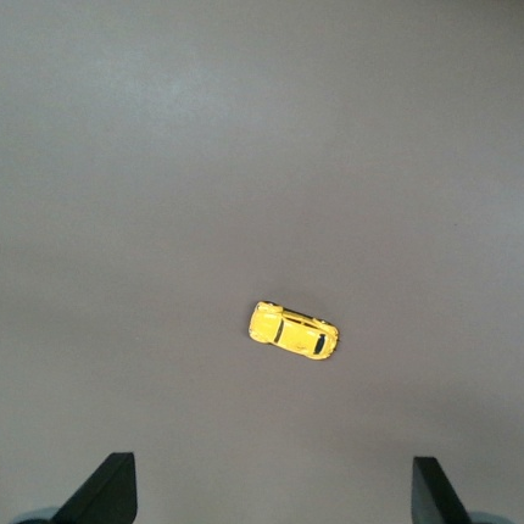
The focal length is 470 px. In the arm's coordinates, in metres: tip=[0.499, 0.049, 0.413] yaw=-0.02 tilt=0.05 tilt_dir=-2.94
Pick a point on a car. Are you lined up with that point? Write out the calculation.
Car: at (307, 335)
Spot straight below the gripper: (312, 300)
Offset right in the picture: about -0.004 m
Offset up in the picture: about -0.037 m
Picture right, in the arm's axes = (cos(yaw), sin(yaw)) = (cos(-0.02), sin(-0.02)) = (1.000, -0.020)
Picture up, in the arm's axes = (-sin(yaw), cos(yaw)) = (0.020, 1.000)
Move = offset right * picture right + offset up * picture up = -0.004 * (1.000, -0.020) + (-0.037) * (0.020, 1.000) = (-0.005, -0.037) m
Goal = tip + move = (0.499, 0.049) + (-0.005, -0.037) = (0.494, 0.012) m
Distance to move = sqrt((-0.005)^2 + (-0.037)^2) = 0.037 m
Lined up (within 0.02 m)? 0.037 >= 0.02, so no
